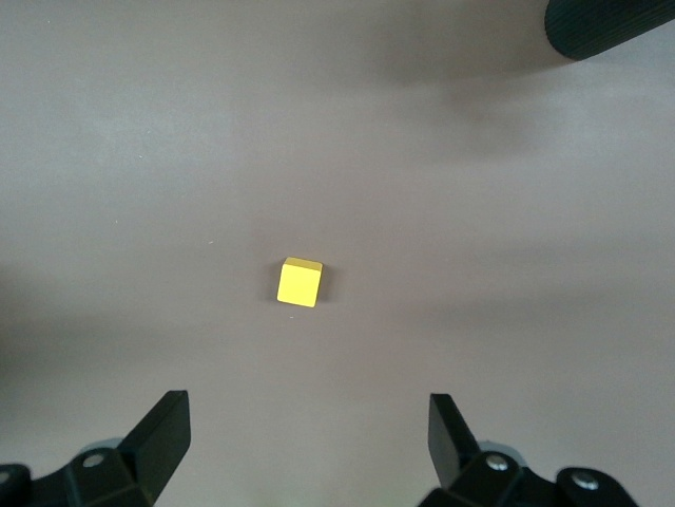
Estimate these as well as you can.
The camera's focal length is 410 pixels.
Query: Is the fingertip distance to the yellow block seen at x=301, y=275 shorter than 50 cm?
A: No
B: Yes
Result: B: Yes
